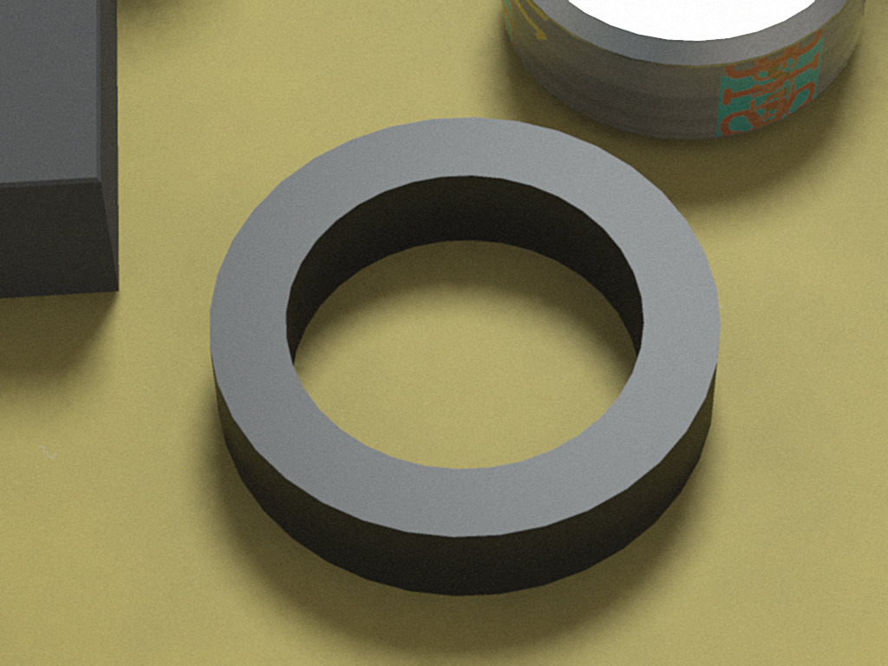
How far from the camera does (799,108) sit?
734mm

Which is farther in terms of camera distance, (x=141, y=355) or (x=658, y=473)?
(x=141, y=355)

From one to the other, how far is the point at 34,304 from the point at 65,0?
0.222ft

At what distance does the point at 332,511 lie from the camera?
0.65m

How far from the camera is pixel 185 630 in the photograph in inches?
26.12

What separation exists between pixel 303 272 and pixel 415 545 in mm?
73

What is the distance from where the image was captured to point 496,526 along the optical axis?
0.65 metres

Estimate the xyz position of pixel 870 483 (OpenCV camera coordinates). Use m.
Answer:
(0.091, 0.032, 0.681)

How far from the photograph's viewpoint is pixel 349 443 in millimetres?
660

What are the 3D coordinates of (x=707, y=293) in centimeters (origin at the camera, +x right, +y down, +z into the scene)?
(5.6, -0.8, 68.1)

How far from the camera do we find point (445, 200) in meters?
0.71

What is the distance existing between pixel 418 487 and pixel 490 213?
0.270 feet

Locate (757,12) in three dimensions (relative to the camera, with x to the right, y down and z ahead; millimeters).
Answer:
(70, -71, 711)

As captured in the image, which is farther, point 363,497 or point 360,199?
point 360,199

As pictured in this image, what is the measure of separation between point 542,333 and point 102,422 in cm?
9.8

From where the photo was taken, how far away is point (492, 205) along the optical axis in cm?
70.8

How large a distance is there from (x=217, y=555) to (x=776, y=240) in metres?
0.15

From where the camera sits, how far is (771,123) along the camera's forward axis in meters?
0.73

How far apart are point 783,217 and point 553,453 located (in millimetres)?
98

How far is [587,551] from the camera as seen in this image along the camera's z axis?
2.179 ft
